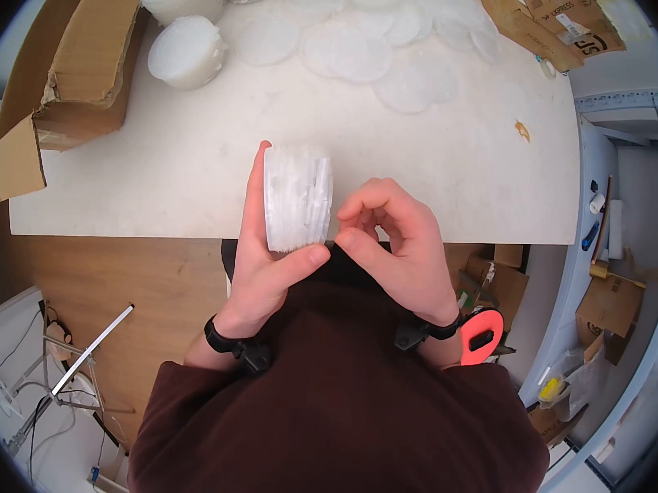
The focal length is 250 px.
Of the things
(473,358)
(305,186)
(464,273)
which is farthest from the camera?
(464,273)

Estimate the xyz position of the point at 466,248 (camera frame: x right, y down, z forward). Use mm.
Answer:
(713, 12, 1173)

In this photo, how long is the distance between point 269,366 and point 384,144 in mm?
303

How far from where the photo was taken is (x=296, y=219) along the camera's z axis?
0.573 ft

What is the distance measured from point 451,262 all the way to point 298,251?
1.24 meters

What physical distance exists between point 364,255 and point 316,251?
3.6 centimetres

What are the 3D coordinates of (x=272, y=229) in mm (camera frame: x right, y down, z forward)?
(-40, -12, 175)

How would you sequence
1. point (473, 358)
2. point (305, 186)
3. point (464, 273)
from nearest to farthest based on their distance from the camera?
point (305, 186) → point (473, 358) → point (464, 273)

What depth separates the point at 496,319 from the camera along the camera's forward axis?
30.20 inches

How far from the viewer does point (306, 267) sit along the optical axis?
193 millimetres

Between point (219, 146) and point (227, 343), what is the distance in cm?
24.1

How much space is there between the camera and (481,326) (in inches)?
29.73

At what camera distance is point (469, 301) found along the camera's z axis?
42.75 inches

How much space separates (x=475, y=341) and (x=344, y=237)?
85.1cm

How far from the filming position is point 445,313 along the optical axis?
225 mm

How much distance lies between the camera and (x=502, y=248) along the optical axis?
97.2 centimetres

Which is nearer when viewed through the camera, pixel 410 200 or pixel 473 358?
pixel 410 200

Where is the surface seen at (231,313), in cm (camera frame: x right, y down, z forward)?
(-10.0, 7.0, 24.1)

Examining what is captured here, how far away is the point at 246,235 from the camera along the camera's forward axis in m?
0.22

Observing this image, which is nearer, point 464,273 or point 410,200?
point 410,200

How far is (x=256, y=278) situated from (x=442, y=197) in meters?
0.26

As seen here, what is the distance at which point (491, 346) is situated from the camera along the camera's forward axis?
0.78 metres
